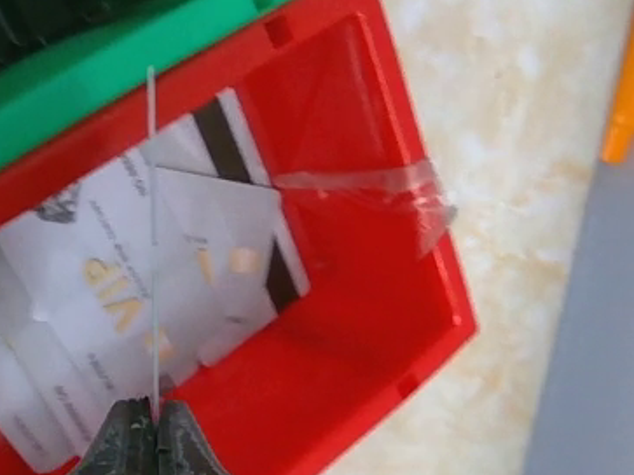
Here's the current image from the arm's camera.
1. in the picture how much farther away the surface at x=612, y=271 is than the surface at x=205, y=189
206mm
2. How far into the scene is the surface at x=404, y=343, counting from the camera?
249mm
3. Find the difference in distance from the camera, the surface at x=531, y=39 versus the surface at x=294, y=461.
166mm
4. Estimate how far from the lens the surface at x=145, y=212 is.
249mm
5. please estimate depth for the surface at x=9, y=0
212mm
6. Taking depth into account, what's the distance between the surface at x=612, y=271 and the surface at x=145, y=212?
314mm
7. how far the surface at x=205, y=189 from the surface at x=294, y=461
99mm
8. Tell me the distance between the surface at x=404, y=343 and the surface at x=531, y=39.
193mm
